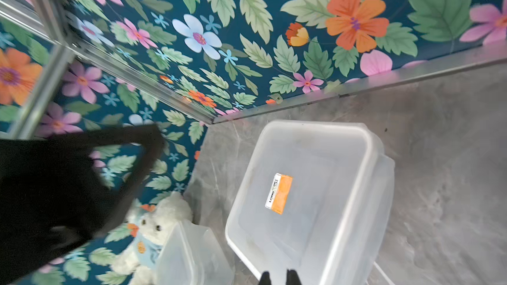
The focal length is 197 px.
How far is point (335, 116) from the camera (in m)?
0.306
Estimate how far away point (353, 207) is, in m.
0.162
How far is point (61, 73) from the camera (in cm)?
48.5
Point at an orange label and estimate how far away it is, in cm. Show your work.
Position in the image: (279, 193)
Edges: (273, 210), (284, 175)
Span in pixels = sqrt((284 - 273)^2 + (210 - 175)^2) = 37 px
Real span: about 4.1 cm
Distance = focal length * real span / span in pixels = 197 * 4.1 / 37 = 21.8 cm
